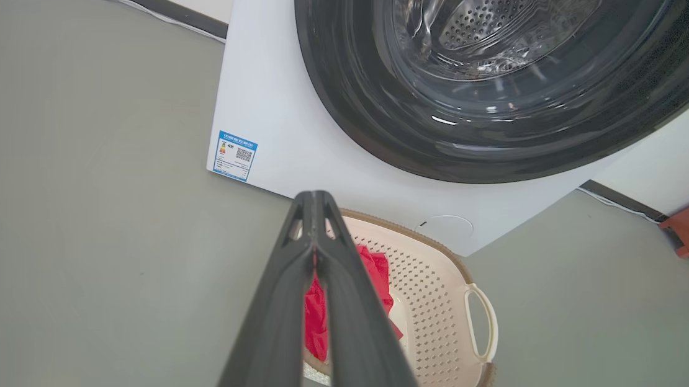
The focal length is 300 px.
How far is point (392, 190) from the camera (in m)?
0.536
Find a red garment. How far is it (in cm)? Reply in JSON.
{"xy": [375, 262], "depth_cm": 51.4}
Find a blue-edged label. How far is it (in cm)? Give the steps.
Location: (234, 155)
Opposite edges: (216, 150), (252, 162)
Size in pixels = √((252 − 216)² + (162 − 150)²) = 38 px
True size ≈ 6.5 cm
Distance from the camera = focal length × true size ÷ size in pixels = 300 × 6.5 ÷ 38 = 51.3 cm
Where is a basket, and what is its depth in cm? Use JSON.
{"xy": [431, 282], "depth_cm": 50.9}
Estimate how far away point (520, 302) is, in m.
0.635
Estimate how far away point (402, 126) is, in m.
0.418
